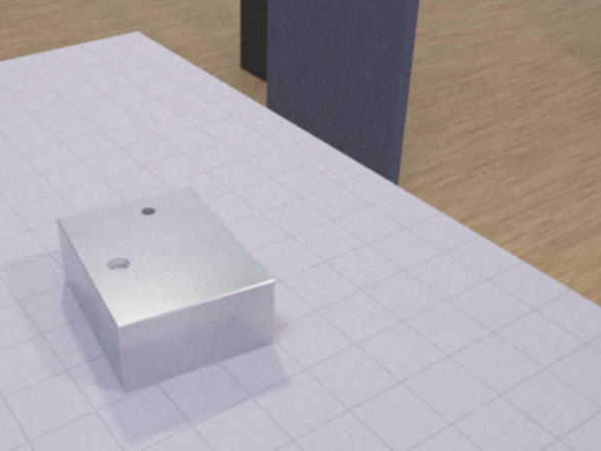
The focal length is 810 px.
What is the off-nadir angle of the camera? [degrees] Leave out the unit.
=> 57
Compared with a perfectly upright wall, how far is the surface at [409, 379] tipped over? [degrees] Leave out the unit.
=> 90
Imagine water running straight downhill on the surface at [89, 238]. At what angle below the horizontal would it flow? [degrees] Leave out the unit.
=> 0
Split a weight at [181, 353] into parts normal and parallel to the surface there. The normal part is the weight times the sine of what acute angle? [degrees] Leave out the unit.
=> 0
